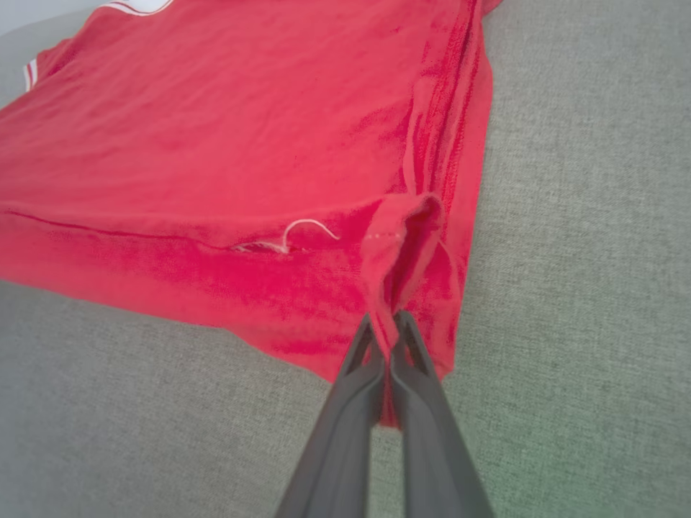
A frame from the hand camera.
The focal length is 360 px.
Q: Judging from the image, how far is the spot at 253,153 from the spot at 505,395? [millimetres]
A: roughly 176 millimetres
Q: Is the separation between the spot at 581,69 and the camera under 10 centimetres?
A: no
